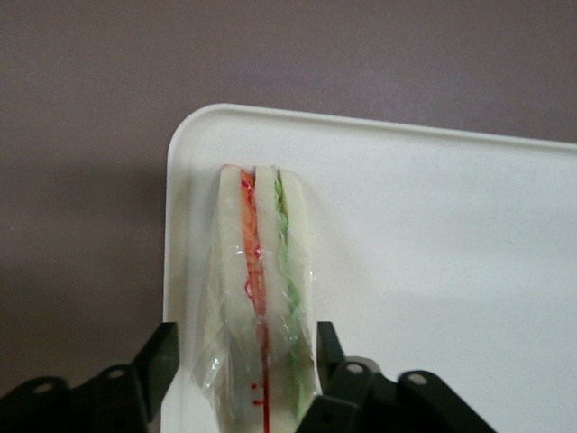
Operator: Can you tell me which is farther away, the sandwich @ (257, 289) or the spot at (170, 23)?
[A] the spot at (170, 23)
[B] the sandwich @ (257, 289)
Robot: [A]
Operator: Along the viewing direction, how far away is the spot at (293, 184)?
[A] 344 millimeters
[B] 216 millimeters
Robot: [B]
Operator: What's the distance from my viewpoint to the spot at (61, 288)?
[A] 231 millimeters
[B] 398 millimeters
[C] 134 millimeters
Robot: [A]
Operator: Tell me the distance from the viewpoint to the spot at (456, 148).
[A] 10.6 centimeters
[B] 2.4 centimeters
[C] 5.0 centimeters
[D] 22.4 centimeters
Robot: [D]
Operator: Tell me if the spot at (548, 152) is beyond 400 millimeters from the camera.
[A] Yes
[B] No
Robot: [B]
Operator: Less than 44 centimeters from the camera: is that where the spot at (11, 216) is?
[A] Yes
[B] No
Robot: [A]
